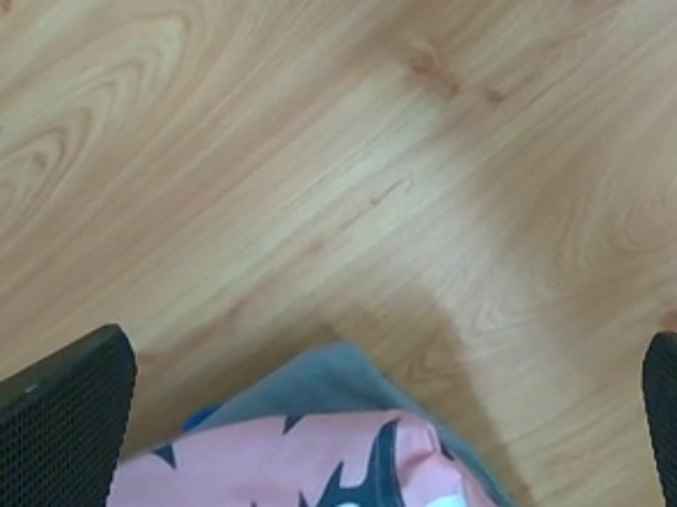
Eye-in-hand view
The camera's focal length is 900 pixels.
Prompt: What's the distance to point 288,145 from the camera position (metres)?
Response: 0.438

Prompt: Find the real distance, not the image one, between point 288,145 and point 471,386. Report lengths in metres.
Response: 0.152

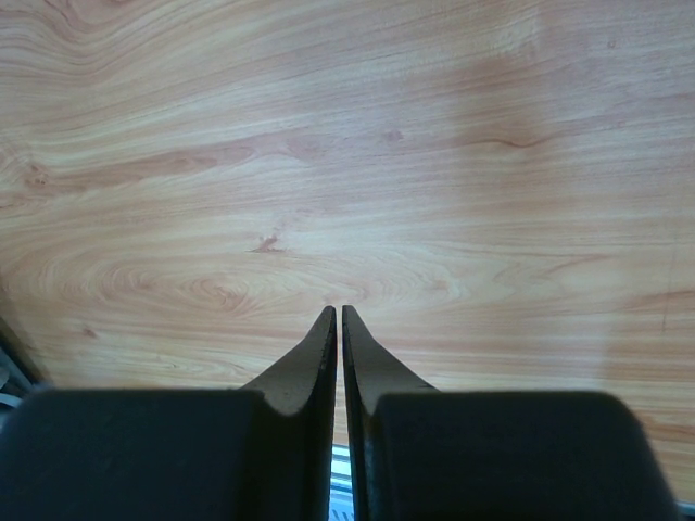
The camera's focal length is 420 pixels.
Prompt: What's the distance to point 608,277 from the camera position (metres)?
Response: 0.206

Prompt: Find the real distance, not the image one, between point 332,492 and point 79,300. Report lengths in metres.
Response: 0.299

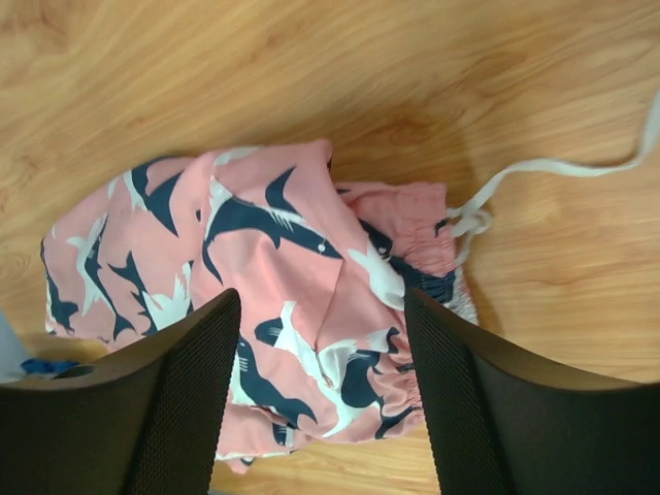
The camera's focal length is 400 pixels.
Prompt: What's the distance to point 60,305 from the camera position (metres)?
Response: 0.441

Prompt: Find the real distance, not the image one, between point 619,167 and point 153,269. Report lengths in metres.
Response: 0.326

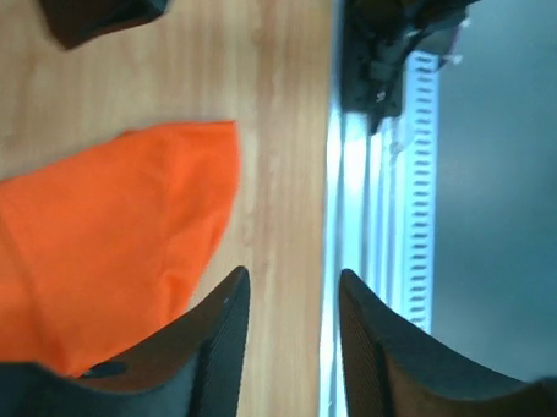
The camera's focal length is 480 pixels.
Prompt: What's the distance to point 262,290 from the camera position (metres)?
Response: 0.422

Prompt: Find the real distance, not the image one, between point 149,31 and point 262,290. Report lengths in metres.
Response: 0.235

